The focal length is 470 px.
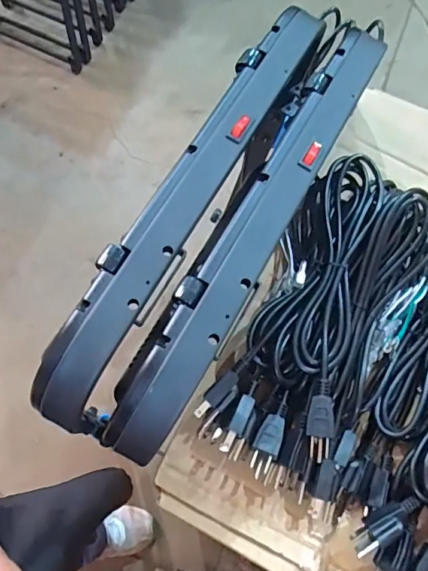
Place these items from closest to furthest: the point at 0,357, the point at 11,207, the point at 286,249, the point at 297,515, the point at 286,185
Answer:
the point at 286,185, the point at 297,515, the point at 286,249, the point at 0,357, the point at 11,207

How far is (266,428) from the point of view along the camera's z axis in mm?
421

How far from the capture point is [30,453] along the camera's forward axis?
1.46 metres

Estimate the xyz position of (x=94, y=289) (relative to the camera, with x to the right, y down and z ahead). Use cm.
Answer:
(-9.0, 0.3, 35.0)

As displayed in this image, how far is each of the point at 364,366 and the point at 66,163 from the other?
4.735ft

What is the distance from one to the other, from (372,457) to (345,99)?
334 millimetres

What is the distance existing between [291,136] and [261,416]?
0.26 metres

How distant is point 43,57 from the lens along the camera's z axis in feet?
5.90

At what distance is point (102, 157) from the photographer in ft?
5.39

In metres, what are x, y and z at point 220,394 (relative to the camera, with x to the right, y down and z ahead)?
(0.006, 0.099, 0.422)

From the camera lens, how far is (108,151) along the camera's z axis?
1.63m

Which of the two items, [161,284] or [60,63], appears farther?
[60,63]

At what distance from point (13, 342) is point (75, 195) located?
1.731ft

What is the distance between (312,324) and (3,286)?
1274mm

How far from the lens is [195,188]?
0.39 metres

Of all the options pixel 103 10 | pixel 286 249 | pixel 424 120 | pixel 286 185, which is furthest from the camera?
pixel 103 10

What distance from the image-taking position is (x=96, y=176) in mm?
1631

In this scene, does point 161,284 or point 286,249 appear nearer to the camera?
point 161,284

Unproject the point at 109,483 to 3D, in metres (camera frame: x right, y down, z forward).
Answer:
(-0.209, 0.395, 0.927)

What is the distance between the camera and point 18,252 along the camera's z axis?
151.5 centimetres

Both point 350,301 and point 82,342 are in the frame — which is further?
point 350,301

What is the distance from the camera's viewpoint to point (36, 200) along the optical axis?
1.61 metres

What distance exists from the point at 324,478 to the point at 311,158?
0.921 feet
